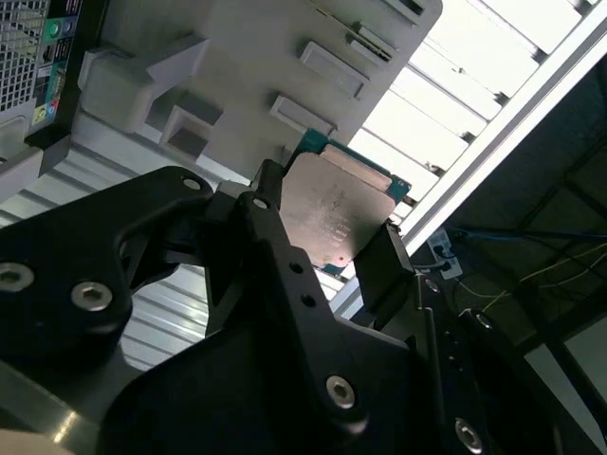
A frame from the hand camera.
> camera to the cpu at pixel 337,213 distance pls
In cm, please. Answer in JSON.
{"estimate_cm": 14.2}
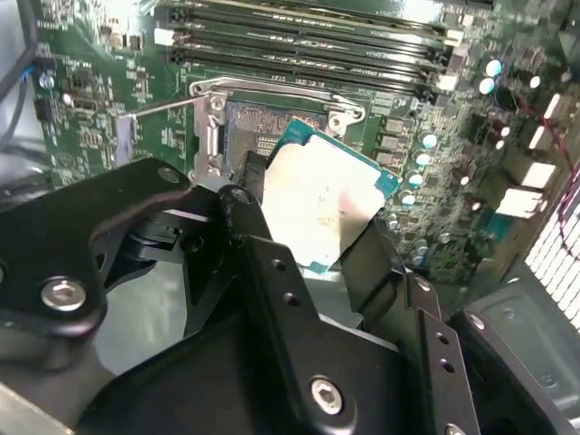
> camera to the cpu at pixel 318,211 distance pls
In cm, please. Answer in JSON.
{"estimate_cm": 14.7}
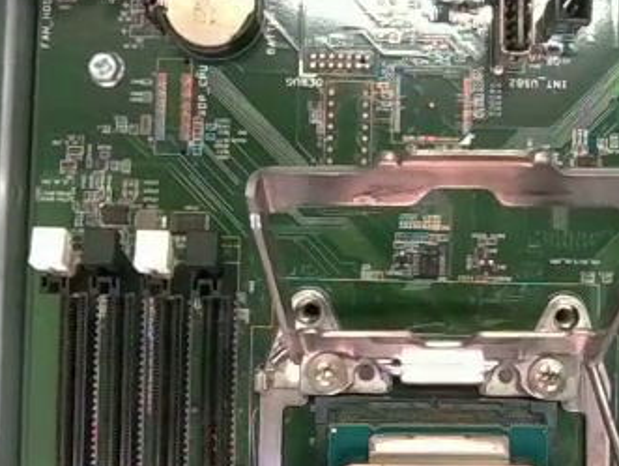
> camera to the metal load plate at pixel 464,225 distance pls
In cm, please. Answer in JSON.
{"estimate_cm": 16.1}
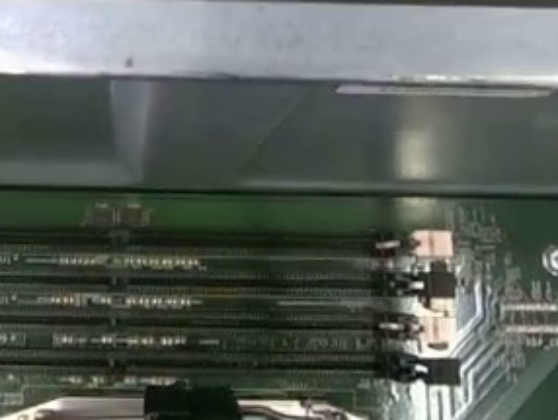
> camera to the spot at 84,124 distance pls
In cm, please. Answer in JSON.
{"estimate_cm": 14.6}
